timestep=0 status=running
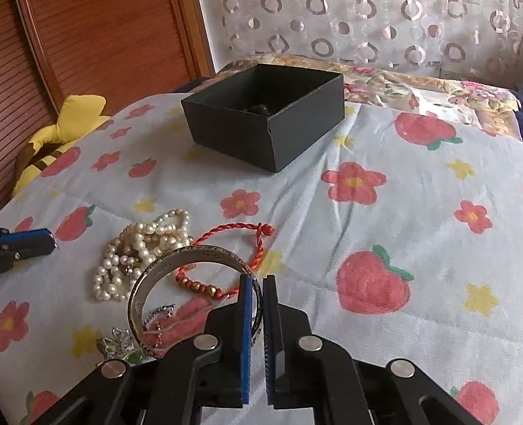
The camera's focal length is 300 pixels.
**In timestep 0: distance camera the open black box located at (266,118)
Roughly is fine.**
225 millimetres.

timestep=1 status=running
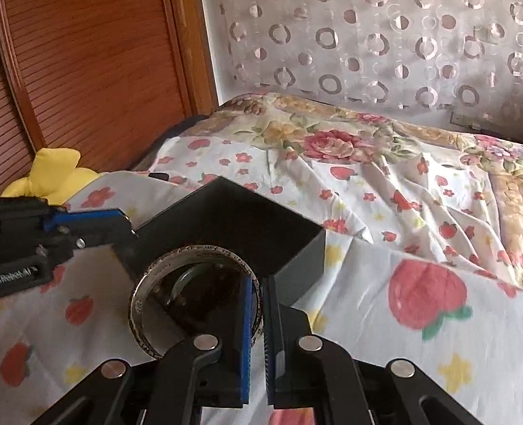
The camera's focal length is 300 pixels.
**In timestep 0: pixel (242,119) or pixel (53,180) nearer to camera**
Pixel (242,119).

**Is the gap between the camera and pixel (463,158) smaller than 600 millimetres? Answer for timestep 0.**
Yep.

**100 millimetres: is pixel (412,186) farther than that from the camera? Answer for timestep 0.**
Yep.

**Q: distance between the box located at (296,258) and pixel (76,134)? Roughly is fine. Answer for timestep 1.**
913 millimetres.

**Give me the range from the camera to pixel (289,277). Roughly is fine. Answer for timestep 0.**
185 millimetres.

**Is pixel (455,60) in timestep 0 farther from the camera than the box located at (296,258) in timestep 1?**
Yep.

